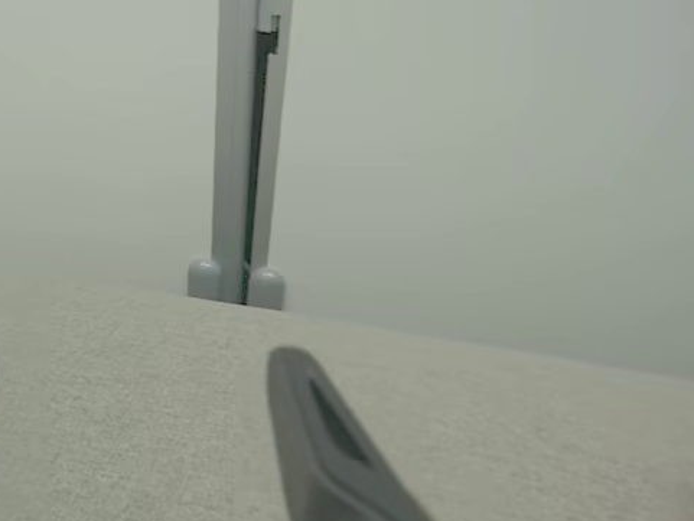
The point at <629, 432> is at a depth of 400 millimetres.
The point at <479, 381> is at a depth of 425 millimetres.
The z-distance from the camera to the point at <101, 508> is 277 millimetres.
The real-world distance between the point at <29, 306> and the point at <202, 491> is approximately 209 millimetres.
